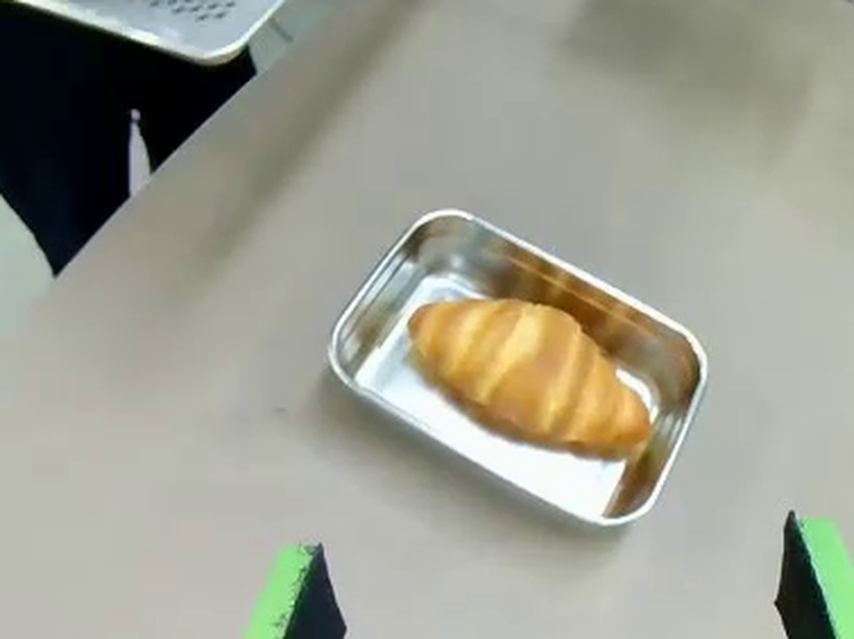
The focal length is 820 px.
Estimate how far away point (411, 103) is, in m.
0.57
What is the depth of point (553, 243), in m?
0.54
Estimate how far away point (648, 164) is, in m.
0.59
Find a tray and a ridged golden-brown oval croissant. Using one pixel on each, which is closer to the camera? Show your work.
Tray: pixel (451, 254), depth ~ 48.5 cm
Ridged golden-brown oval croissant: pixel (517, 361), depth ~ 43.6 cm
Comparison: 43.6 < 48.5
Closer to the camera: ridged golden-brown oval croissant
